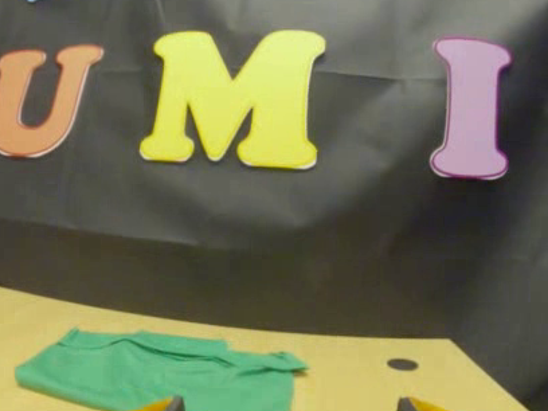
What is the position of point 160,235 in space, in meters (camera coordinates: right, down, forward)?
(-0.220, 0.065, 0.810)

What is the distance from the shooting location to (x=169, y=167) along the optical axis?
825 millimetres

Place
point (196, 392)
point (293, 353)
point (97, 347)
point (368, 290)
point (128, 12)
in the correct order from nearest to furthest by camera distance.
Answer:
point (196, 392)
point (97, 347)
point (293, 353)
point (368, 290)
point (128, 12)

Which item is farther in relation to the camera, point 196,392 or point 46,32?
point 46,32

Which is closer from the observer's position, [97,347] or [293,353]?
[97,347]

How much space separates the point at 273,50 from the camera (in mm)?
816

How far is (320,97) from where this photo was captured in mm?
793

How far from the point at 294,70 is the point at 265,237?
37.0cm

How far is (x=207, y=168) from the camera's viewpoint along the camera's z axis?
81.5 centimetres

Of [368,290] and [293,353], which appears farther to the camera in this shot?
[368,290]

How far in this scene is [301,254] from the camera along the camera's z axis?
30.96 inches

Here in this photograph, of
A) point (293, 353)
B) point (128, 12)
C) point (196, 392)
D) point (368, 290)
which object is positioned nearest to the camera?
point (196, 392)

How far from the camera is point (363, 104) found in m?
0.776

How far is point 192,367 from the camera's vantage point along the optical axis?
1.969 feet

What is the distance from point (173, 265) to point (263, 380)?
33.5 centimetres

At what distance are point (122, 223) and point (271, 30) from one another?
21.22 inches

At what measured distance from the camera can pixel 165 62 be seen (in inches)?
33.41

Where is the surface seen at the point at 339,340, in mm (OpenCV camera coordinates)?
(122, 290, 772)

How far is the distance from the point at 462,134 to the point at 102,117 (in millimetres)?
724

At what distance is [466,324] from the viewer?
75.6 centimetres

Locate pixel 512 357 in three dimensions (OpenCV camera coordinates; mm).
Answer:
(468, 341, 704)

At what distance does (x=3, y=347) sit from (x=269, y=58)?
2.526 feet

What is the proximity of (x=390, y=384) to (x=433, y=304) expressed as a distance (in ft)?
0.848
